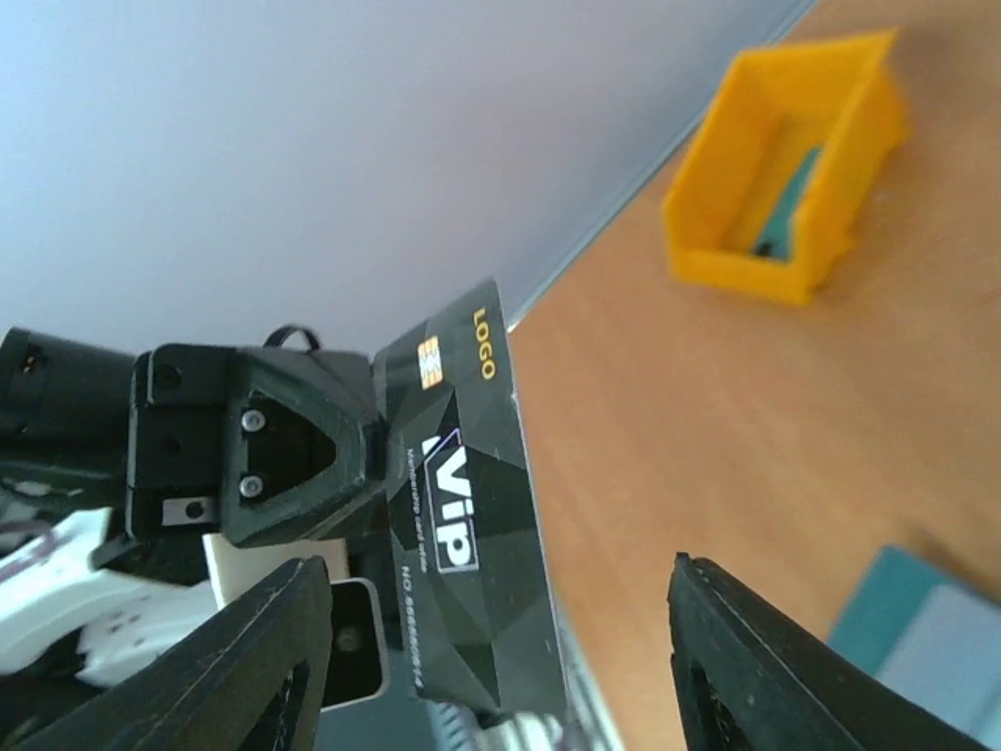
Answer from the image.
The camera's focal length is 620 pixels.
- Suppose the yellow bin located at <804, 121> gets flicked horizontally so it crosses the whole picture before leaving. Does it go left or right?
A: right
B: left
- B
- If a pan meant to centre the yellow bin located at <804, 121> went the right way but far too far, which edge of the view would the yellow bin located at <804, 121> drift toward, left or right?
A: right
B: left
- B
